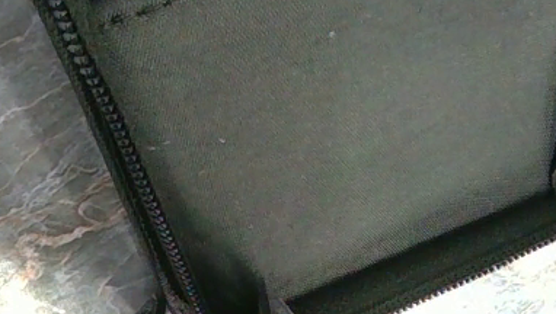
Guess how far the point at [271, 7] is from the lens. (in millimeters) 111 mm
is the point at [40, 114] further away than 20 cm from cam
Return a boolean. false
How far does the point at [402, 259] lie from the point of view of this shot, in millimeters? 158 mm
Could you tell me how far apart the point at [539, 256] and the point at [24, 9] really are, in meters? 0.164 m
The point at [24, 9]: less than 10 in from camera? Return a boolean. true
